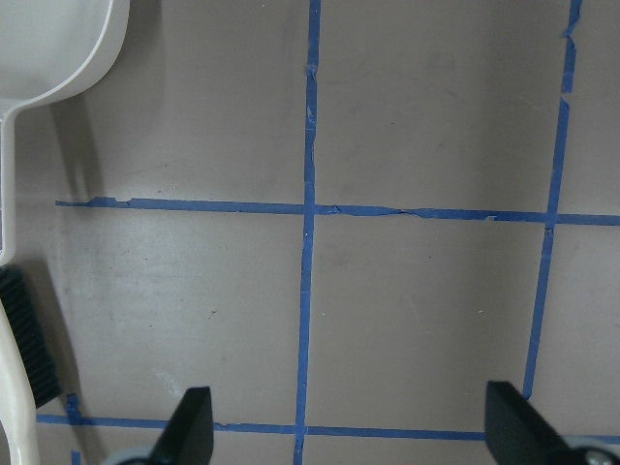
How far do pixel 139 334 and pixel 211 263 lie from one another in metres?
0.109

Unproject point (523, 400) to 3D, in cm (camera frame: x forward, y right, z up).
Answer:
(13.0, 6.1, -4.9)

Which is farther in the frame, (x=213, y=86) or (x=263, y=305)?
(x=263, y=305)

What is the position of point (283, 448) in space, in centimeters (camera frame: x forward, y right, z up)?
(49.0, -3.1, -23.5)

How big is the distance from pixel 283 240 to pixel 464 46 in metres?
0.248

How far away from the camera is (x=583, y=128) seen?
1.394 feet

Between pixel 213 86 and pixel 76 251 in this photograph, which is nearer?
pixel 213 86

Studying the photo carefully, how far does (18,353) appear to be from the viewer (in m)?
0.413

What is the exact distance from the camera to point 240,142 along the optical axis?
432 millimetres

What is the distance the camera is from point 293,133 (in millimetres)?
429

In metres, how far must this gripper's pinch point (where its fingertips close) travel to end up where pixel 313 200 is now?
0.295

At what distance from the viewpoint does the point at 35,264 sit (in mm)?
456

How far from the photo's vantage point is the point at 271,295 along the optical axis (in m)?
0.459

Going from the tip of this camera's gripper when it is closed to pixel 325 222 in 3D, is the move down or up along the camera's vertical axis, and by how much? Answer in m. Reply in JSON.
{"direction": "up", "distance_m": 0.068}

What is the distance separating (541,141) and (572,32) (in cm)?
10.1

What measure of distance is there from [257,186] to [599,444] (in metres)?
0.458

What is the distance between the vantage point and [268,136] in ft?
1.411

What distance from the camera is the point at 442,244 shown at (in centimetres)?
44.7

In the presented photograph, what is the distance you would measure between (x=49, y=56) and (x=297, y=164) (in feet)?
0.830

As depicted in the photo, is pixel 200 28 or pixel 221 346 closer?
pixel 200 28

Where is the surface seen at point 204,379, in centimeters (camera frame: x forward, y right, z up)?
(47.7, -11.3, -15.5)

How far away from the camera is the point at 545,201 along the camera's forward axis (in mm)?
438

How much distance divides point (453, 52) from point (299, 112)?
0.498 ft

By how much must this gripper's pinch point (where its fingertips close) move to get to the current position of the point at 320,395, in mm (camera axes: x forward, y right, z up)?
(318, -3, -116)

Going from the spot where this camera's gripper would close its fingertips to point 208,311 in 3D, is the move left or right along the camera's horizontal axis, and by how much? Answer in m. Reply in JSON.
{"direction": "left", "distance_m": 0.118}
